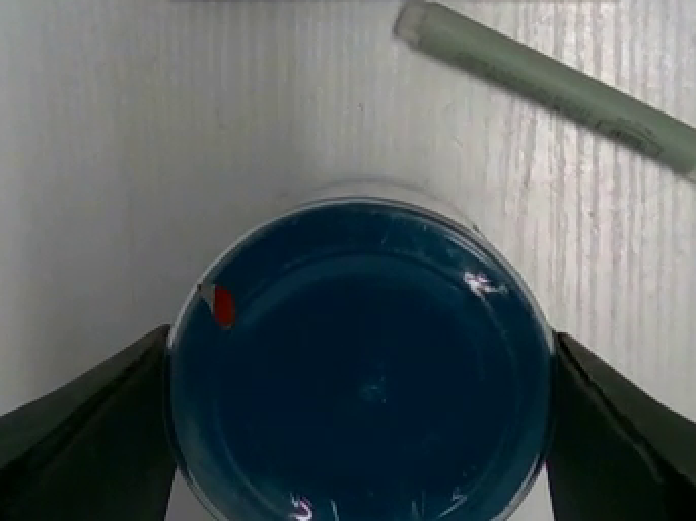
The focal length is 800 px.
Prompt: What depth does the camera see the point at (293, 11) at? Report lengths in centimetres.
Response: 20.1 cm

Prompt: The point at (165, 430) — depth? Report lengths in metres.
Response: 0.132 m

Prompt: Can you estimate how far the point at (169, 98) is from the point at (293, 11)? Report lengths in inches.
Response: 1.5 in

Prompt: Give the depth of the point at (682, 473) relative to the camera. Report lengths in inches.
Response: 3.2 in

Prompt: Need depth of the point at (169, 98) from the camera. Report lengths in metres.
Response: 0.208 m

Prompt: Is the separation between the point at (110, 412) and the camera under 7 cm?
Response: No

